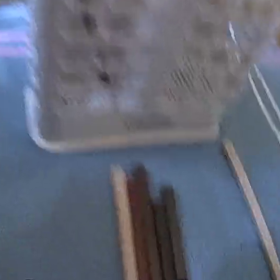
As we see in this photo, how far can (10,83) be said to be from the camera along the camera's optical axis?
0.206 meters

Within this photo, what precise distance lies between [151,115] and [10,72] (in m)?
0.105

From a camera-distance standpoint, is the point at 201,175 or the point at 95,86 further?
the point at 201,175

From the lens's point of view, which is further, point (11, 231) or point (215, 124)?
point (215, 124)

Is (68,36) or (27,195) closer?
(68,36)

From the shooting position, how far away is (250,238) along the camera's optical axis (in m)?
0.179

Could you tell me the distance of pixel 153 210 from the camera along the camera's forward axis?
175 millimetres

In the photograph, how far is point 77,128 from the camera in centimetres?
18.0

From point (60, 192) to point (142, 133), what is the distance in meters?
0.063

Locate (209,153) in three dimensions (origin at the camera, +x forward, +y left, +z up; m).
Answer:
(0.217, -0.047, -0.008)

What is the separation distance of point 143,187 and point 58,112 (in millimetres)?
64

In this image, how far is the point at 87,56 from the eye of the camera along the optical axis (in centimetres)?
14.3

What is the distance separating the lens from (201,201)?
0.619 feet

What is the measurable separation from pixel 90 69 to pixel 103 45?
1.5 cm

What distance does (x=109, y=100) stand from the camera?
17.1 cm

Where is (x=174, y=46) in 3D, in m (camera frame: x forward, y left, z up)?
(0.152, -0.017, 0.046)

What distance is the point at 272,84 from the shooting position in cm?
27.7

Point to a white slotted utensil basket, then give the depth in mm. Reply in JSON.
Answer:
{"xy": [144, 27], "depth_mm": 138}
